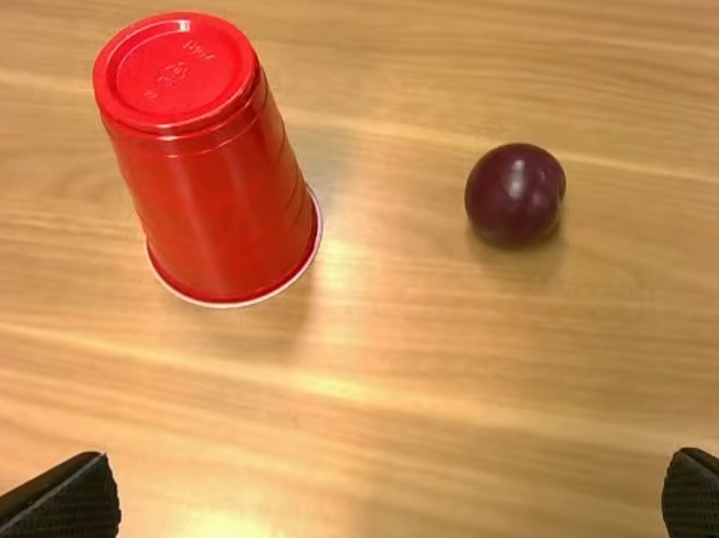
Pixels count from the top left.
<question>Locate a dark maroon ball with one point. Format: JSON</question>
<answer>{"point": [513, 194]}</answer>
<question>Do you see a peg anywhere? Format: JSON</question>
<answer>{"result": false}</answer>
